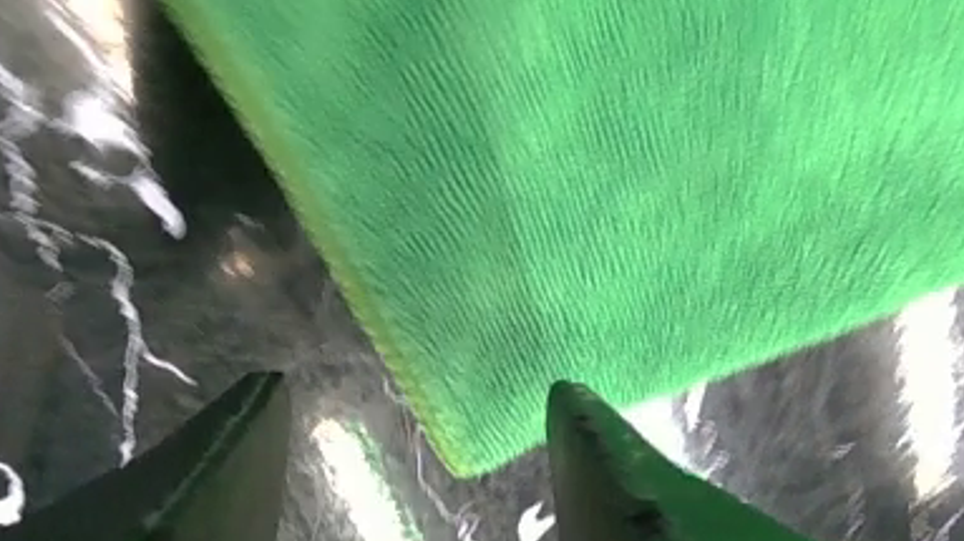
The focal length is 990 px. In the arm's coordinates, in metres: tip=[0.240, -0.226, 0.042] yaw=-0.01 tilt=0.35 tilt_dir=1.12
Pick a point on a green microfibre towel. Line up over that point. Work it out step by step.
Green microfibre towel: pixel (663, 21)
Going straight down, the gripper lands at: (406, 366)
Gap right in the image ≈ 0.035 m
Gap up in the image ≈ 0.055 m
Image right, in the arm's axes = (cos(yaw), sin(yaw)) = (cos(-0.01), sin(-0.01)) = (1.000, -0.010)
Image up, in the arm's axes = (-sin(yaw), cos(yaw)) = (0.010, 1.000)
Move = gap right × image right + gap up × image up = 0.035 × (1.000, -0.010) + 0.055 × (0.010, 1.000) = (0.036, 0.055) m
New position = tip + move = (0.240, -0.226) + (0.036, 0.055) = (0.276, -0.171) m
Distance to move = √(0.036² + 0.055²) = 0.066 m
Lined up already (within 0.02 m)? 0.066 ≥ 0.02, so no
